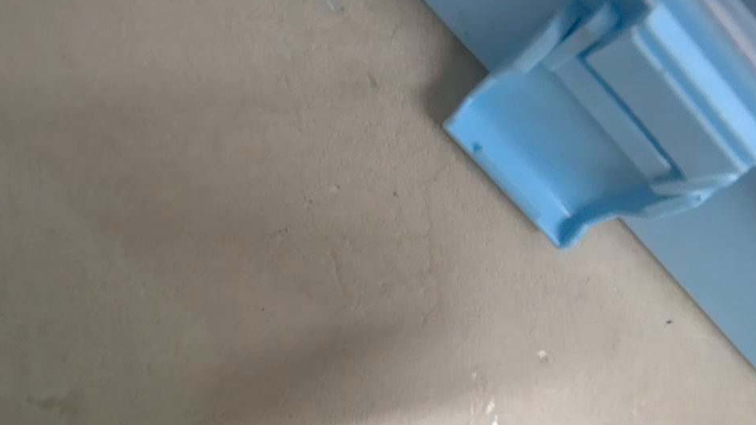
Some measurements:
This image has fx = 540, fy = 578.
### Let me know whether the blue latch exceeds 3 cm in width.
yep

